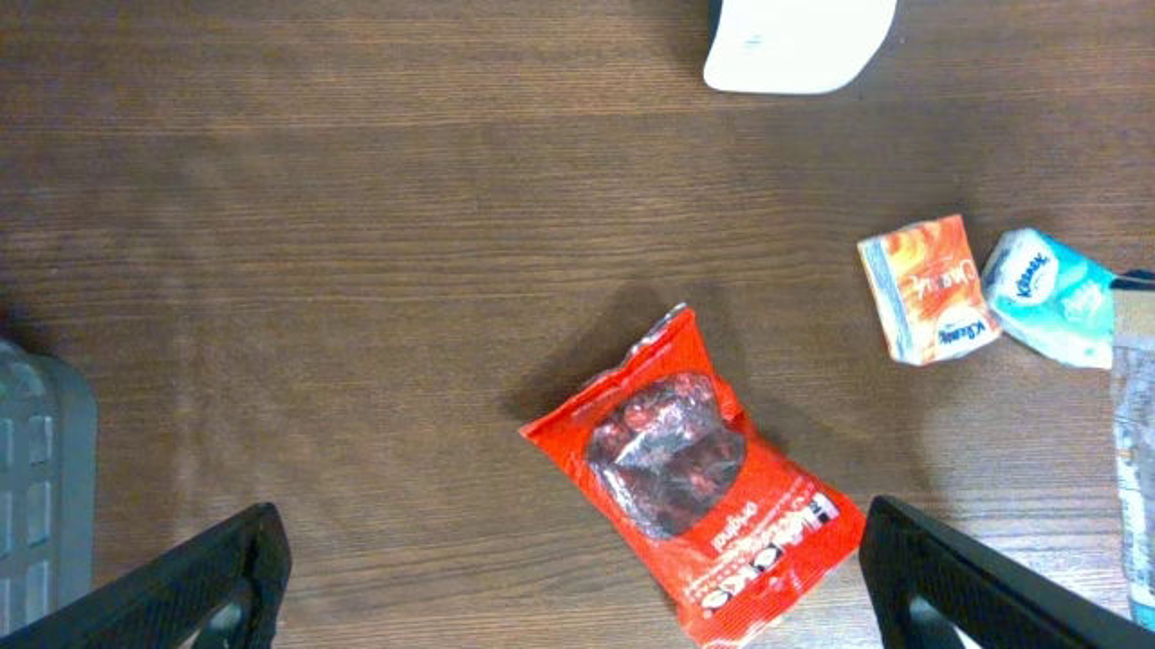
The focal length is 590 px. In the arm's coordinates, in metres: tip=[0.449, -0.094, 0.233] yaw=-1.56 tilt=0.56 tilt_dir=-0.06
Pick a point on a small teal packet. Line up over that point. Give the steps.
Small teal packet: at (1044, 285)
Going straight down, the gripper lands at: (560, 430)
Error right in the image: about 0.274 m
Error up in the image: about 0.082 m
Image right, in the arm's axes = (cos(yaw), sin(yaw)) = (cos(-1.56), sin(-1.56)) = (0.011, -1.000)
Image up, in the arm's axes = (-sin(yaw), cos(yaw)) = (1.000, 0.011)
Move = error right * image right + error up * image up = 0.274 * (0.011, -1.000) + 0.082 * (1.000, 0.011) = (0.085, -0.273) m
Target = tip + move = (0.449, -0.094) + (0.085, -0.273) = (0.534, -0.367) m
Length of the move = sqrt(0.085^2 + (-0.273)^2) = 0.286 m
Already lined up (within 0.02 m)? 0.286 >= 0.02, so no
